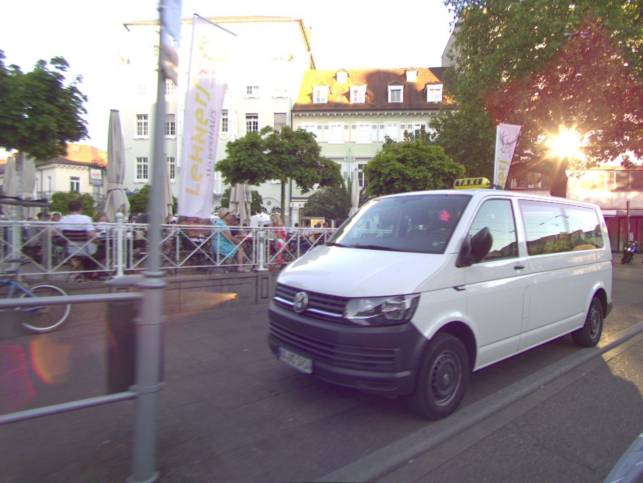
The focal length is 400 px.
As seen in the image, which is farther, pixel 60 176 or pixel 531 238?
pixel 60 176

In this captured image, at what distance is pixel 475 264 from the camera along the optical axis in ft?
11.2

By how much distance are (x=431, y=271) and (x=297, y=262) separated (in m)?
1.39

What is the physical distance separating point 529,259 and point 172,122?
3517 mm

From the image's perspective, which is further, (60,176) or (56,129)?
(60,176)

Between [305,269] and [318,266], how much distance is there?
0.47 ft

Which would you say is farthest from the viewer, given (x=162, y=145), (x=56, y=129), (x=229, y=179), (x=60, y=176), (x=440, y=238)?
(x=60, y=176)

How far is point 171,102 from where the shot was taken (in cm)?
243

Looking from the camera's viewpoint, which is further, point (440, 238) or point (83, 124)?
point (83, 124)

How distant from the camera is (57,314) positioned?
5634 millimetres

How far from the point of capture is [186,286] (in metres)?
6.74

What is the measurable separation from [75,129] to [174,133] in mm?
5259

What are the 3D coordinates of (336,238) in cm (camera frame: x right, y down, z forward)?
(16, -3, 430)

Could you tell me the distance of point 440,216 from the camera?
4872 mm

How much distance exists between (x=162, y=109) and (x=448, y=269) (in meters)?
2.34

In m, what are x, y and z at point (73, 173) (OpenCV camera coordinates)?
(-29.11, -7.71, 47.61)

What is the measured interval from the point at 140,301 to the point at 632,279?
14623 millimetres

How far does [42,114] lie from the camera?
19.8 feet

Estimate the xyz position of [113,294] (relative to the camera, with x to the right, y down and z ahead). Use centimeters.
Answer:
(-309, 76, 604)

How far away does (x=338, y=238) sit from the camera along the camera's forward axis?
14.0ft

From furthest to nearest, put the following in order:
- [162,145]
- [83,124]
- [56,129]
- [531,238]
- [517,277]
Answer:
[83,124] > [56,129] > [531,238] > [517,277] > [162,145]

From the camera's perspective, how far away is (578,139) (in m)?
20.3

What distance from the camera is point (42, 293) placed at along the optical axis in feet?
18.1
